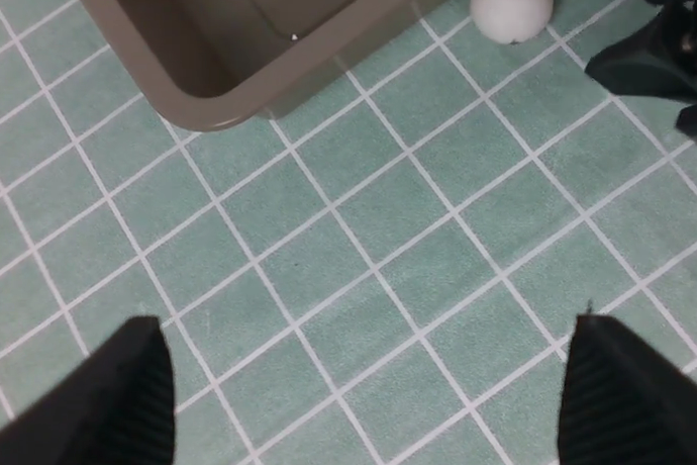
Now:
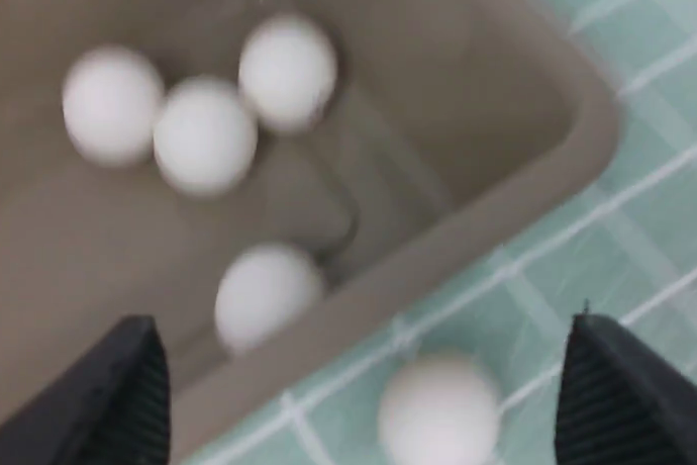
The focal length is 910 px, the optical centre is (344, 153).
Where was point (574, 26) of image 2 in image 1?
out of view
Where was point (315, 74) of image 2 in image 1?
out of view
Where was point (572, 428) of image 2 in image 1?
on the gripper
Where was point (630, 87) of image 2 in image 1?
out of view
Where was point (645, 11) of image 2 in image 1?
out of view
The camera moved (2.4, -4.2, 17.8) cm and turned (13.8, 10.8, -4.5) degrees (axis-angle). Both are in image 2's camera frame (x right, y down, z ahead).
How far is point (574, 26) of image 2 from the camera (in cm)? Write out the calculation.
Match in image 1: out of view, so can't triangulate
Estimated depth ≈ 39.7 cm
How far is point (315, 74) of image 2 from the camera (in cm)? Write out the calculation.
Match in image 1: out of view, so can't triangulate
Estimated depth ≈ 34.9 cm
